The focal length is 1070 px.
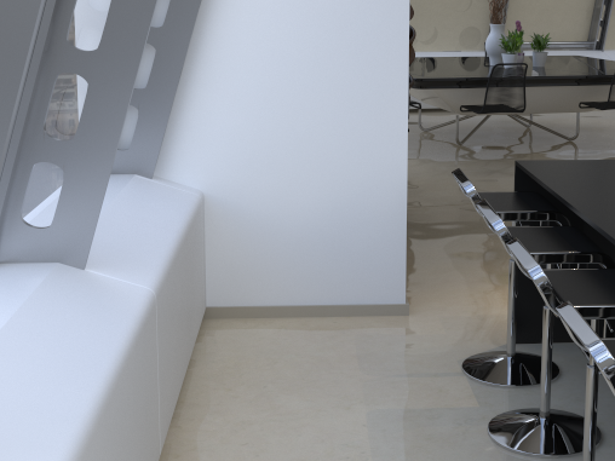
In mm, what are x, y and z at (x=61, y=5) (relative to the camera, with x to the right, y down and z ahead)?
(-759, -699, 3383)

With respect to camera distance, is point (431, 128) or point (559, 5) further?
point (559, 5)

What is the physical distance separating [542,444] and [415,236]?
323 centimetres

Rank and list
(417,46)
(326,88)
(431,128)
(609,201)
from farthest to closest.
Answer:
1. (417,46)
2. (431,128)
3. (326,88)
4. (609,201)

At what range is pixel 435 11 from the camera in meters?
13.3

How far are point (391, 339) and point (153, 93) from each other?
158 centimetres

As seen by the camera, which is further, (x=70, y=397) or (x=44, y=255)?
(x=44, y=255)

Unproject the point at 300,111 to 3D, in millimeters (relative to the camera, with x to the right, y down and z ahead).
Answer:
(-31, -567, 5129)

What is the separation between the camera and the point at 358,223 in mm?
5252

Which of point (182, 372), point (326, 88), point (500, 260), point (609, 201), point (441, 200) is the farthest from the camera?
point (441, 200)

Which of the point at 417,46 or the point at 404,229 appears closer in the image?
the point at 404,229

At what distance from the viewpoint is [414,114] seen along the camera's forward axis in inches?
515

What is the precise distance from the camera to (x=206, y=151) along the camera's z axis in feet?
17.0

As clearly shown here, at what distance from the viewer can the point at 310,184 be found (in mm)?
5210

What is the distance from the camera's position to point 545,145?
10638 millimetres

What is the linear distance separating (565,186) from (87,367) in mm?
2077

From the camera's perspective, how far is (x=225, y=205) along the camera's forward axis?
523cm

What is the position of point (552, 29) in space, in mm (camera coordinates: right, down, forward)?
(3234, -2655, 13851)

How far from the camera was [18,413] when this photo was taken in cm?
251

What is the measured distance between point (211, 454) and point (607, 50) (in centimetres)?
1149

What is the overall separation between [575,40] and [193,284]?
34.5ft

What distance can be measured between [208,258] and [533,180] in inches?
63.9

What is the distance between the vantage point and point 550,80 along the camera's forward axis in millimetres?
9976
